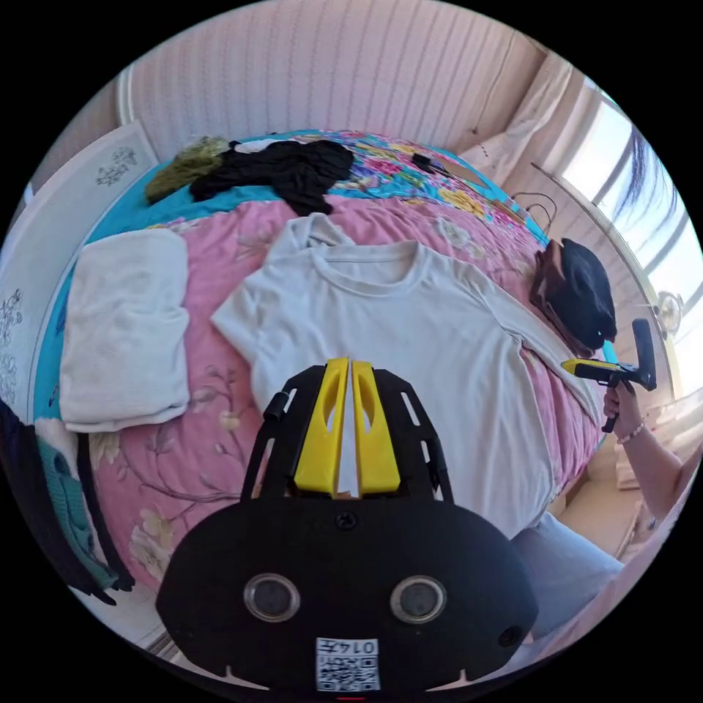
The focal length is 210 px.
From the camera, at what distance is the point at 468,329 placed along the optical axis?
37.8cm

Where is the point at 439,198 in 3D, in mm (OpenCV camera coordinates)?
(331, -622, 617)

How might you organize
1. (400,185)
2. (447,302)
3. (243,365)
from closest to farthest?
(243,365)
(447,302)
(400,185)

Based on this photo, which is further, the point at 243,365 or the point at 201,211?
the point at 201,211

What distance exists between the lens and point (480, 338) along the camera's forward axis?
37.3 cm

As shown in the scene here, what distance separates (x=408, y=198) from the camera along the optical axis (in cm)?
57.8

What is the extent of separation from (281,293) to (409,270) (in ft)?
0.852

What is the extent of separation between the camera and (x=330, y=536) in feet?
0.139

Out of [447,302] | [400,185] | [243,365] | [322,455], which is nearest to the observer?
[322,455]

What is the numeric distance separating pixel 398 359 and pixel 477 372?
158 millimetres

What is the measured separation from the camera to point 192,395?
260 mm

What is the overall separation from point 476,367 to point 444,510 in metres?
0.364

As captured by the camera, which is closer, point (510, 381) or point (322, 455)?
point (322, 455)

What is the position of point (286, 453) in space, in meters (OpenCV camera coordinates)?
(-0.024, 0.034, 0.068)

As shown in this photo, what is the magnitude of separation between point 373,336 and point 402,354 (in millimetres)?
56

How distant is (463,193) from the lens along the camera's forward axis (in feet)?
2.307

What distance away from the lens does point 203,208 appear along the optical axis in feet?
1.387

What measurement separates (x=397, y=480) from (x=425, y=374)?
0.953 ft

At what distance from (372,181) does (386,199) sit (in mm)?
164

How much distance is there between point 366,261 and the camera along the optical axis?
39.6 cm

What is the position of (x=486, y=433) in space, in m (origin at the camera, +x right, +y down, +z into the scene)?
(0.233, 0.128, 0.306)

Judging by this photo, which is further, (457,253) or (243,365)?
(457,253)

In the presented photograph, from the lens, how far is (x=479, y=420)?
313mm
